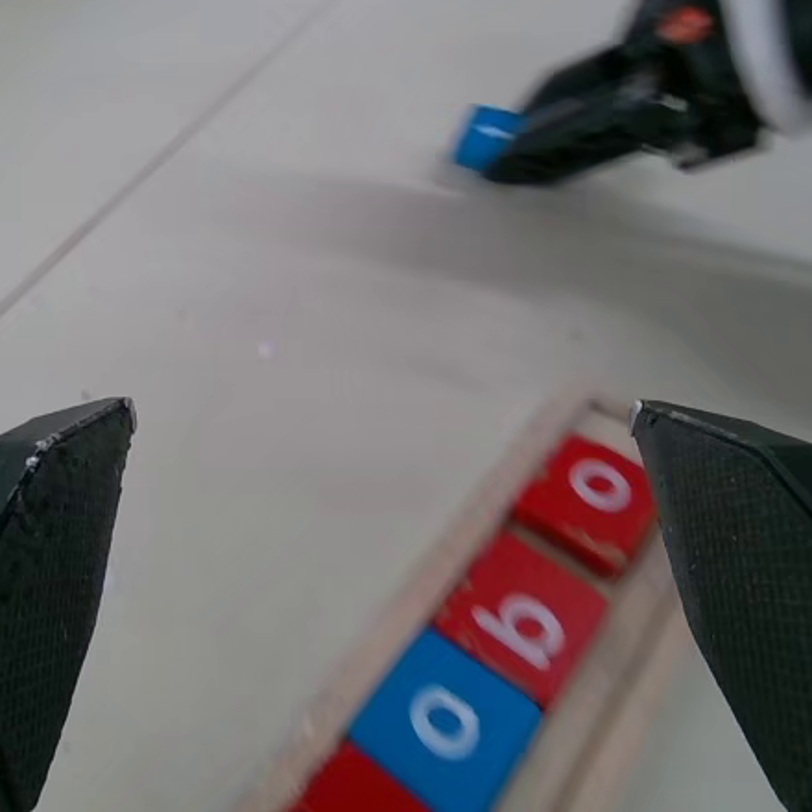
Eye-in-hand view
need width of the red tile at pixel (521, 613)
30 millimeters
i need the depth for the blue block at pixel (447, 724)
152 millimeters
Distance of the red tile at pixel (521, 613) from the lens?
168 millimeters
